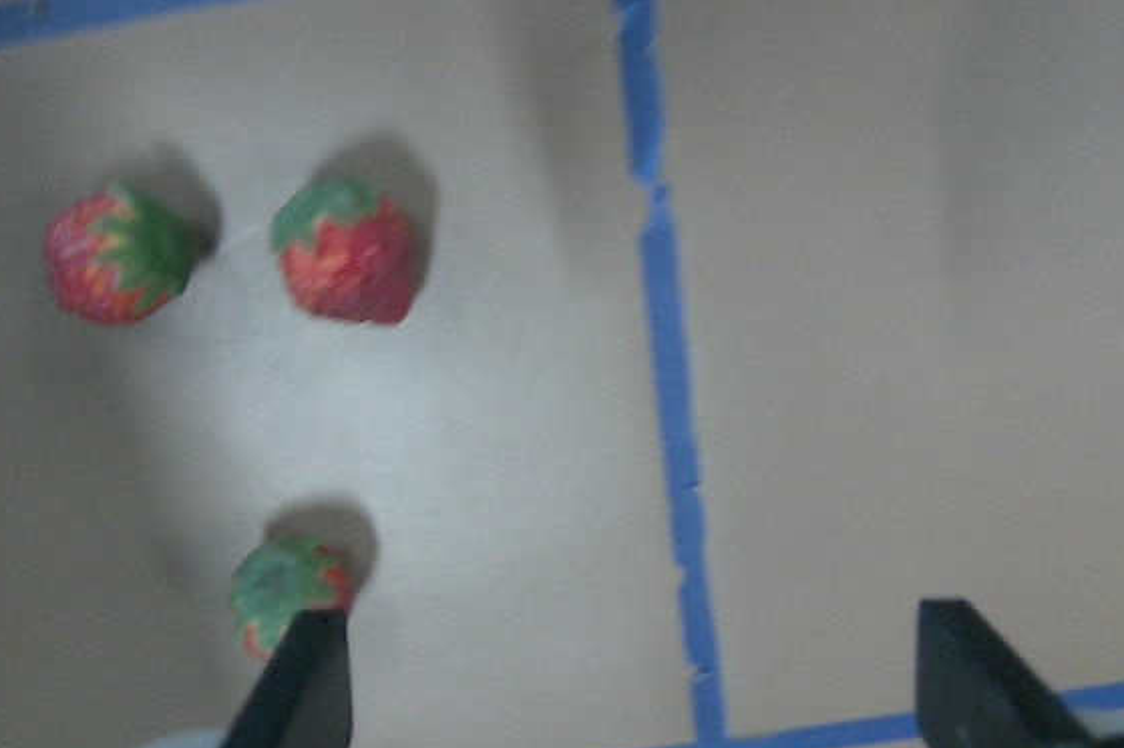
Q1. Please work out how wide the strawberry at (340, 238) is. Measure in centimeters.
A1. Approximately 3 cm.

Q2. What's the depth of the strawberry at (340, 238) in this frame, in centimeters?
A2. Somewhere near 21 cm.

